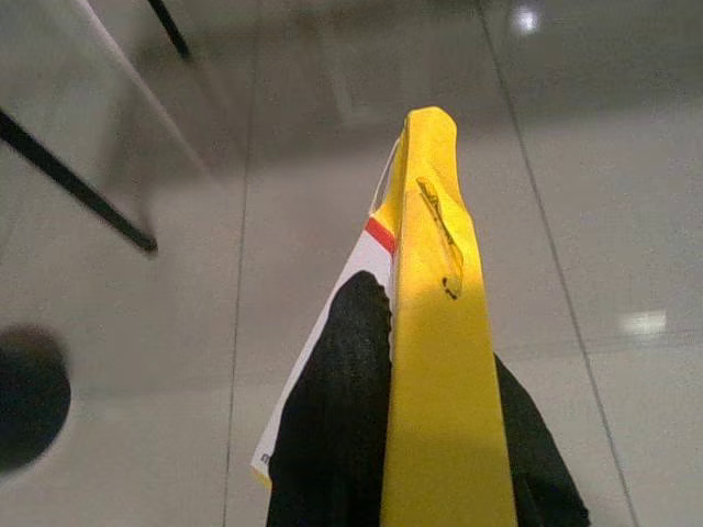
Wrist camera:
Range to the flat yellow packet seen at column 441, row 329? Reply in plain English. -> I'd estimate 7.2 cm.
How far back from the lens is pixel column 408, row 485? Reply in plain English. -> Approximately 5.6 cm.
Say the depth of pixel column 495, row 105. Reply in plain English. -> Approximately 86.2 cm.
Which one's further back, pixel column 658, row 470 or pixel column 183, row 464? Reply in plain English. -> That's pixel column 183, row 464.
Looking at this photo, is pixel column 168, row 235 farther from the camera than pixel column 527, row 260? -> Yep.
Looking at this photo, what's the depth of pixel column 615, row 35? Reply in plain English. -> About 88.2 cm from the camera.
